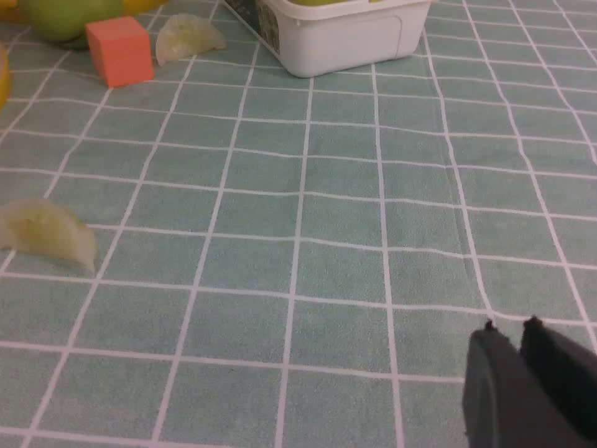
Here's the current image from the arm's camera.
1. Estimate the distance between the camera and the spot at <221, 226>. (in centimetres)
31.9
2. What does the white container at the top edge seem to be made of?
Plastic, by the look of it
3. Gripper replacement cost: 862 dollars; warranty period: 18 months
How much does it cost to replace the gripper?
Replacing the gripper costs 862 dollars.
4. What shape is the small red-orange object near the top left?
Roughly a cube
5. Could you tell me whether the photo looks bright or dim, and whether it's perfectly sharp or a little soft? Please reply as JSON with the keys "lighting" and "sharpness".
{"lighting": "dim", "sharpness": "a little soft"}
